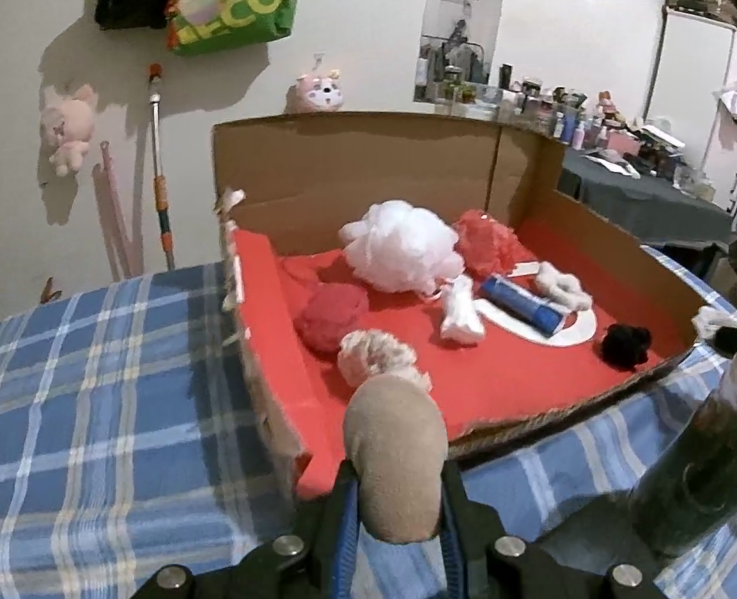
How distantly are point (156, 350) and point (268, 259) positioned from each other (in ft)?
0.373

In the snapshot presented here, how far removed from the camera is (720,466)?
0.342ft

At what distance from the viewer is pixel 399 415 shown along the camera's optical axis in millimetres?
110

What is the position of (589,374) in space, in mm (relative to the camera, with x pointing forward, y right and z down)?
(258, 167, 51)

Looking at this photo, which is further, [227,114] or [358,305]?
[227,114]

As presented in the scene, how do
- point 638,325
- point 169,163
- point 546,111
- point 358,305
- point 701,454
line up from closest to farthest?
1. point 701,454
2. point 358,305
3. point 638,325
4. point 169,163
5. point 546,111

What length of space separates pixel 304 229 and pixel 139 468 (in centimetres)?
25.2

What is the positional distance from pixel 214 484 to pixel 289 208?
0.245 meters

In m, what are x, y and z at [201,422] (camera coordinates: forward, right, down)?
(0.208, -0.100, 0.068)

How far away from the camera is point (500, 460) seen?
0.592 ft

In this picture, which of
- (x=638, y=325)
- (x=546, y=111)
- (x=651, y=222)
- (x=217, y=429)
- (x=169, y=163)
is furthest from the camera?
(x=546, y=111)

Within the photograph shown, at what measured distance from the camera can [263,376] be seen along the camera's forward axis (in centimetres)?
15.9

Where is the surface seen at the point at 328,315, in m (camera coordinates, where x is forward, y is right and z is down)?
(0.249, -0.026, 0.010)

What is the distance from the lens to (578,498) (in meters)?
0.173

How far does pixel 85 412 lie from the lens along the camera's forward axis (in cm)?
20.5

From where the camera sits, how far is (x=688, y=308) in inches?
10.51

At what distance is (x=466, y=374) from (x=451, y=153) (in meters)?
0.237

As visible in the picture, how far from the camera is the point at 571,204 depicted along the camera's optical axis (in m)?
0.387

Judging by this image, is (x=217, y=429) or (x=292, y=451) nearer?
(x=292, y=451)

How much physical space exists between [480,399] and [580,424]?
0.066 m

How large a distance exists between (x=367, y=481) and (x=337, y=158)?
0.985 feet

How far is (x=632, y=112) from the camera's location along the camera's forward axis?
1.502 meters

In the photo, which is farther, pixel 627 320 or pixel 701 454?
pixel 627 320
